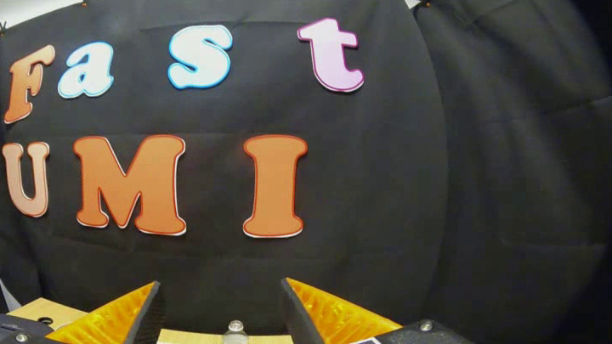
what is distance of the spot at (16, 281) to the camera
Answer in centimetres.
52.0

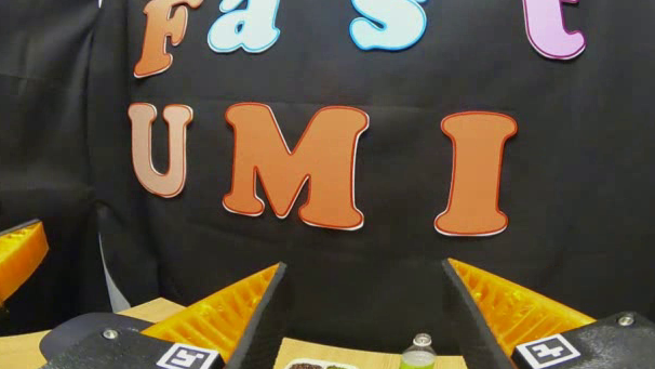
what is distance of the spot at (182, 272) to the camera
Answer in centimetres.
93.2

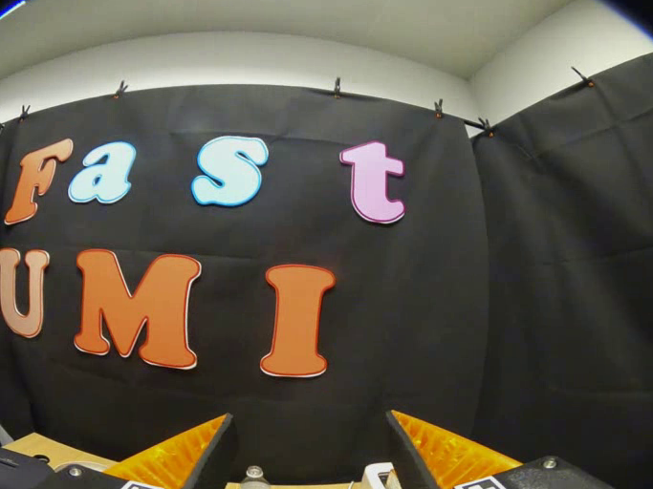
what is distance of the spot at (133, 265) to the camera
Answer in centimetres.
64.2

